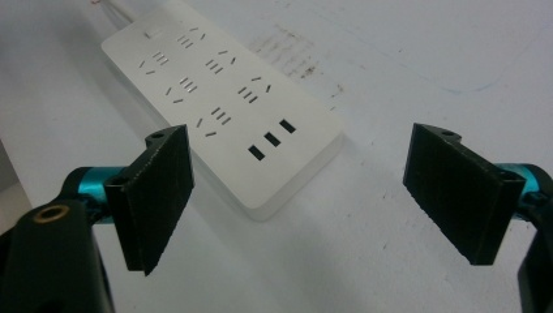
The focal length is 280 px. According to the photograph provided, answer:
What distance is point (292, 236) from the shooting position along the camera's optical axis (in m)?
0.187

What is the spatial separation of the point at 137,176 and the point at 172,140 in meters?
0.025

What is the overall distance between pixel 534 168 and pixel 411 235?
0.362ft

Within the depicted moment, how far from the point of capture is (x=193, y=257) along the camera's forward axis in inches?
7.37

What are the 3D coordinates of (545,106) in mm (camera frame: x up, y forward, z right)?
(38, 212, 203)

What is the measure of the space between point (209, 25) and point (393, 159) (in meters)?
0.189

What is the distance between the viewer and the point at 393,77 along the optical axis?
0.238m

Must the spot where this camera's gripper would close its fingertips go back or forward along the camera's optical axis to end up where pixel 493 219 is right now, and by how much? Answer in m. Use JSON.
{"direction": "back", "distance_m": 0.040}

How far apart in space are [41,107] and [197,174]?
17.7cm

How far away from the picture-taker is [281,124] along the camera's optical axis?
0.192 meters

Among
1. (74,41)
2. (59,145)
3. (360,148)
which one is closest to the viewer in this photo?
(360,148)

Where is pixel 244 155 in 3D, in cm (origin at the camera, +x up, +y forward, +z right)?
(0.0, 18.4, -2.0)

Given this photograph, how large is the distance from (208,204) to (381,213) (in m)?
0.120

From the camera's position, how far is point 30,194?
22.1cm

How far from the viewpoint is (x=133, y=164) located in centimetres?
8.0

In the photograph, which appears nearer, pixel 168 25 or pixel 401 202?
pixel 401 202

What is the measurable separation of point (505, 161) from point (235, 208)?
191 millimetres

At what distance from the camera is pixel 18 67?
11.49 inches

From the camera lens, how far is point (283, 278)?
0.577 ft

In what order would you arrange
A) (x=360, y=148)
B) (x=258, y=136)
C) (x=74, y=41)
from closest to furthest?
(x=258, y=136) → (x=360, y=148) → (x=74, y=41)

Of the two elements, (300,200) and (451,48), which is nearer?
(300,200)

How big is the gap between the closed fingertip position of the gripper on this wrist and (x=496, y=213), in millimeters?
63

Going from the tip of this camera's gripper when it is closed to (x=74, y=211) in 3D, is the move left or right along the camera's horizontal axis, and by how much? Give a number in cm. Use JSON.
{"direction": "left", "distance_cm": 5.6}

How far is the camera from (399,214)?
0.612ft

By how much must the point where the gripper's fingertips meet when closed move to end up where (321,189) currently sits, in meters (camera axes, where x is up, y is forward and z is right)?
(-0.017, 0.087, 0.023)

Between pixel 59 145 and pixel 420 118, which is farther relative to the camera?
pixel 59 145

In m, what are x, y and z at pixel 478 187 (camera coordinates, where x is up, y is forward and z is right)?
(-0.008, 0.075, 0.054)
